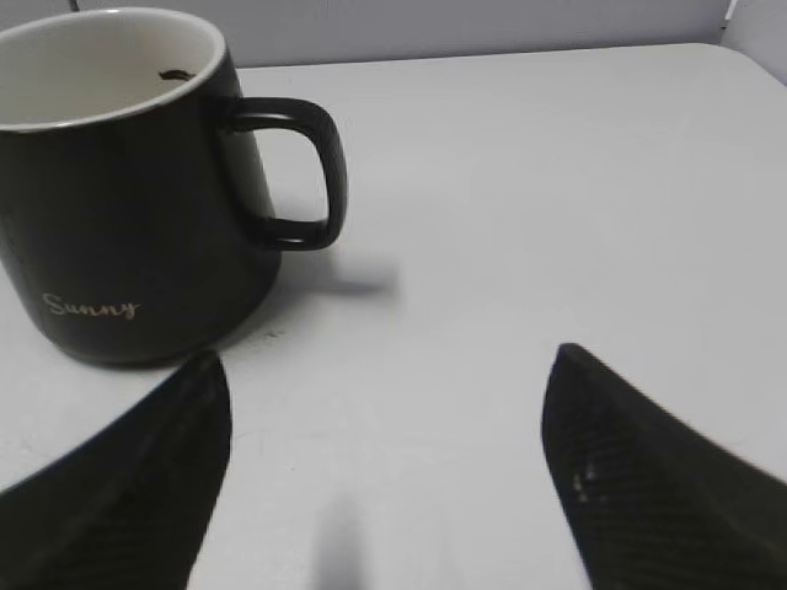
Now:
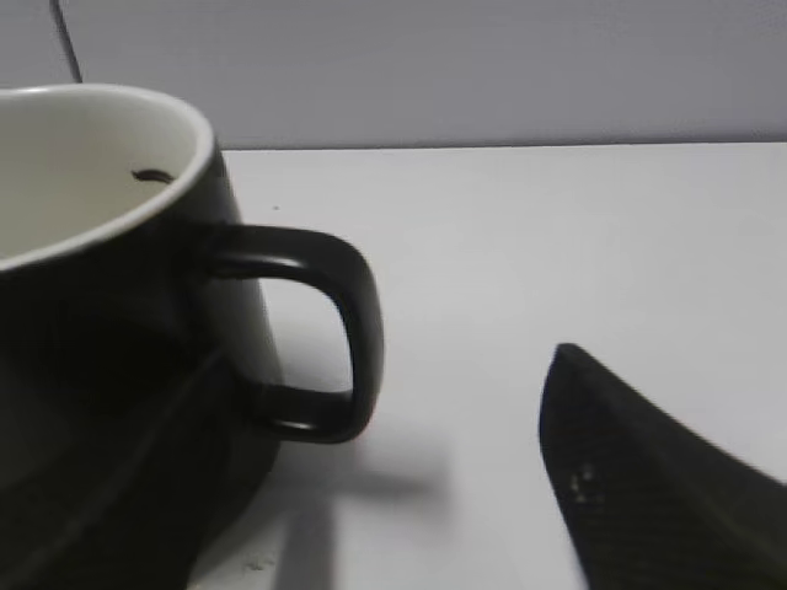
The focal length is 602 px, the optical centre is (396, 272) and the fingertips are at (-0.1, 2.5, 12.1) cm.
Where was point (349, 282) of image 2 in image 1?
[322, 128]
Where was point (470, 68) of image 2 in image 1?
out of view
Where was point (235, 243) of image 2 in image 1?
[245, 108]
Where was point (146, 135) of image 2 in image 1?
[170, 44]
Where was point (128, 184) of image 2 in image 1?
[156, 82]
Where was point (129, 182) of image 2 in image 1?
[157, 80]
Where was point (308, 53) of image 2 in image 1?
out of view
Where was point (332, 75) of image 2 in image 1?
out of view
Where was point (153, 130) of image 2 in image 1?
[175, 40]
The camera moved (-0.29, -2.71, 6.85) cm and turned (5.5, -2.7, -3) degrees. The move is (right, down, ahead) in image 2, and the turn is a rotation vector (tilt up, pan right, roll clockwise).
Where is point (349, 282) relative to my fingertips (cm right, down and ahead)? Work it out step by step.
Same point in image 1: (322, 128)
Lens distortion: small
Corrected for the turn = (322, 128) rotated by (-5.5, 2.7, 3) degrees = (358, 186)
Disparity in y = 186 - 282 = -96 px
Pixels from centre = 186 - 272 = -86 px
Depth = (focal length * move down - pixels from centre * move ahead) / disparity = (602 * (-2.71) - (-86) * 6.85) / (-96) = (-1631.42 - (-589.1)) / (-96) = -1042.32 / (-96) = 10.9 cm
Right of the camera = (x - centre x) * depth / focal length = (349 - 396) * 10.9 / 602 = -0.9 cm
Down from the camera = (y - centre y) * depth / focal length = (282 - 272) * 10.9 / 602 = 0.2 cm
Offset = (right, down, depth) - fingertips = (-0.9, 0.2, 10.9) - (-0.1, 2.5, 12.1) = (-0.8, -2.3, -1.2) cm
Between the fingers? no
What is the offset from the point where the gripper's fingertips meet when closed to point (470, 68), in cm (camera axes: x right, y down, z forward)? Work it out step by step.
Same point in image 1: out of view, so can't triangulate
Depth by eye ~ 28.9 cm
Right of the camera = (x - centre x) * depth / focal length = (470 - 396) * 28.9 / 602 = 3.6 cm
Down from the camera = (y - centre y) * depth / focal length = (68 - 272) * 28.9 / 602 = -9.8 cm
Offset = (right, down, depth) - fingertips = (3.6, -9.8, 28.9) - (-0.1, 2.5, 12.1) = (3.7, -12.3, 16.8) cm
Between the fingers? no
